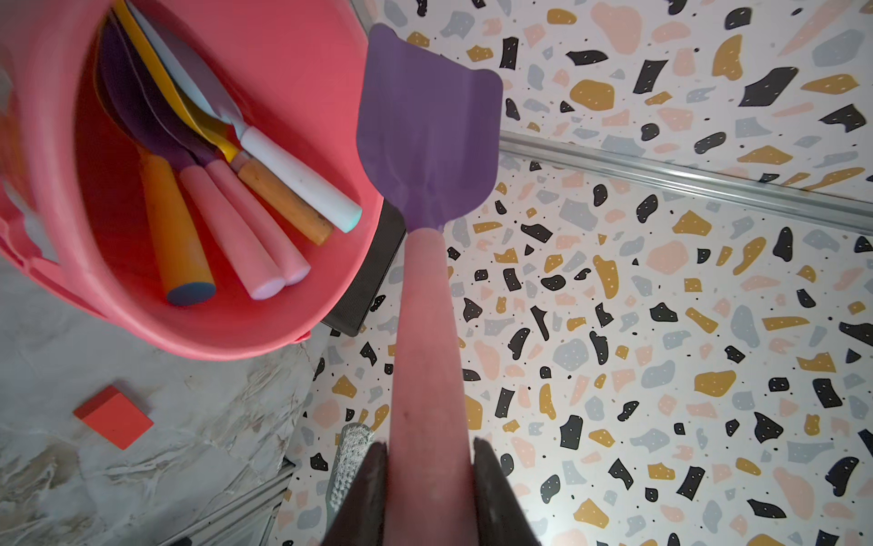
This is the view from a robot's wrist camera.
(1) The pink handle at x=253, y=264 length? Measure in mm.
Solution: Approximately 108 mm.
(2) Compute the depth of the pink handle at x=253, y=264 in camera coordinates. Measure in mm.
Solution: I'd say 214 mm.
(3) In terms of distance to the camera, which is greater: the red block at x=110, y=414 or the bucket at x=286, y=52?
Solution: Farther: the red block
(4) Please compute the straight-line distance between the bucket at x=286, y=52 and the pink handle at x=253, y=264. Measure in mm.
Solution: It's about 139 mm.
